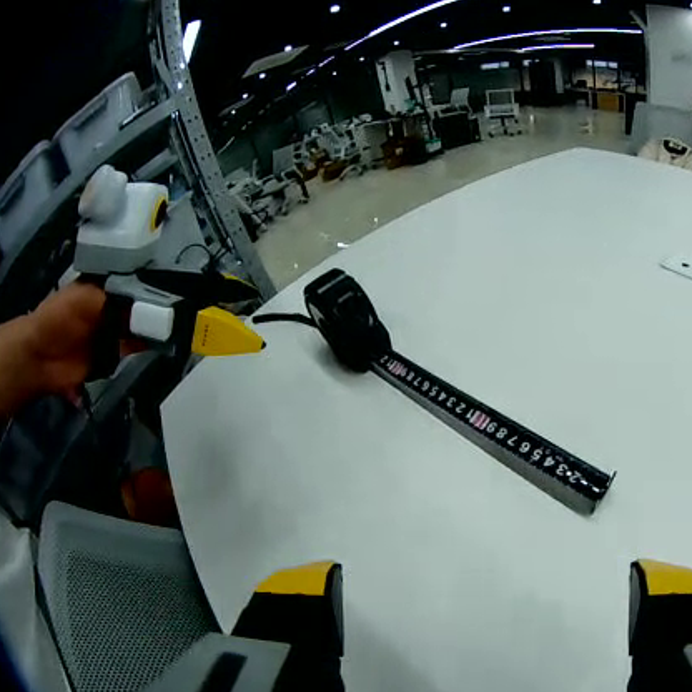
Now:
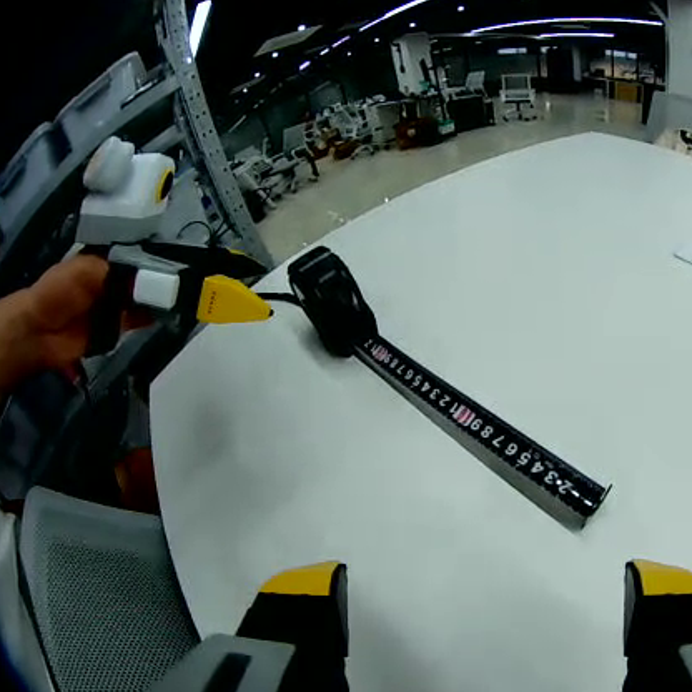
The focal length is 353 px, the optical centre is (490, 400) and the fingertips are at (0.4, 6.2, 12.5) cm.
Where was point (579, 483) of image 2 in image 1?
[587, 472]
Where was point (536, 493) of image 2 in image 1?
[549, 484]
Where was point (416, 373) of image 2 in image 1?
[432, 384]
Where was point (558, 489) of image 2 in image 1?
[568, 480]
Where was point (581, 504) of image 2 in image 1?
[590, 491]
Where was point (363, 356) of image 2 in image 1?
[380, 371]
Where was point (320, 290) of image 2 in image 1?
[338, 310]
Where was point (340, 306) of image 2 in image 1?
[357, 325]
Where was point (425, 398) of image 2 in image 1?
[442, 406]
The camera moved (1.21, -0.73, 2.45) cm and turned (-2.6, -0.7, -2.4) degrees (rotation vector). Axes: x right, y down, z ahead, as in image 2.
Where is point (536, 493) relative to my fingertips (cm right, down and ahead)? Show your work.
Same point in image 1: (549, 484)
Lens distortion: small
Without the rotation = (549, 484) rotated by (2.6, 0.7, 2.4) degrees = (550, 470)
Shift in y = 470 - 493 = -23 px
Pixels from centre = 470 - 400 = 70 px
Depth = (focal length * move down - pixels from centre * move ahead) / shift = (353 * (-0.73) - 70 * 2.45) / (-23) = (-257.69 - 171.5) / (-23) = -429.19 / (-23) = 18.7 cm
Right of the camera = (x - centre x) * depth / focal length = (536 - 490) * 18.7 / 353 = 2.4 cm
Down from the camera = (y - centre y) * depth / focal length = (493 - 400) * 18.7 / 353 = 4.9 cm
From the fingertips = (right, down, depth) - fingertips = (2.4, 4.9, 18.7) - (0.4, 6.2, 12.5) = (2.0, -1.3, 6.2) cm
Would the fingertips close on that exact spot? no
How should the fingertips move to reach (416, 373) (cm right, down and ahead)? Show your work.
Same point in image 1: (432, 384)
Lens distortion: small
Without the rotation = (432, 384) rotated by (2.6, 0.7, 2.4) degrees = (437, 366)
Shift in x = 437 - 416 = 21 px
Pixels from centre = 437 - 490 = -53 px
Depth = (focal length * move right - pixels from centre * move ahead) / shift = (353 * 1.21 - (-53) * 2.45) / 21 = (427.13 - (-129.85)) / 21 = 556.98 / 21 = 26.5 cm
Right of the camera ≈ -5.7 cm
Down from the camera ≈ -2.1 cm
From the fingertips = (right, down, depth) - fingertips = (-5.7, -2.1, 26.5) - (0.4, 6.2, 12.5) = (-6.1, -8.3, 14.0) cm
Would the fingertips close on that exact spot? no
